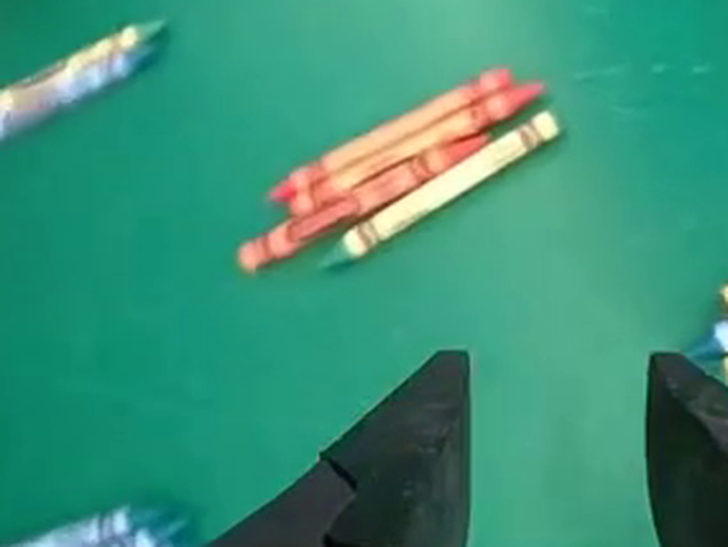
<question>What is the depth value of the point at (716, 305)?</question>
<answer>~8.8 in</answer>
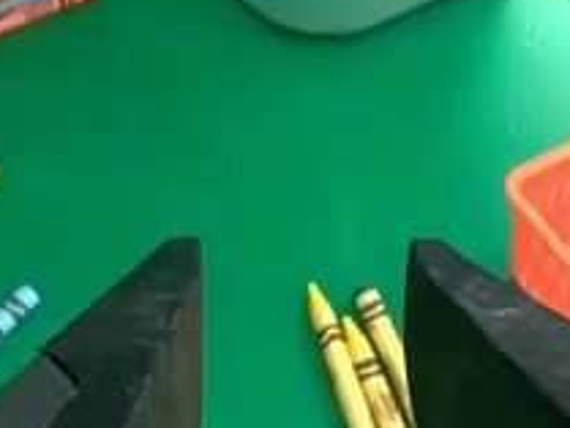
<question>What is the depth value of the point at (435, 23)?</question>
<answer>~16.0 in</answer>
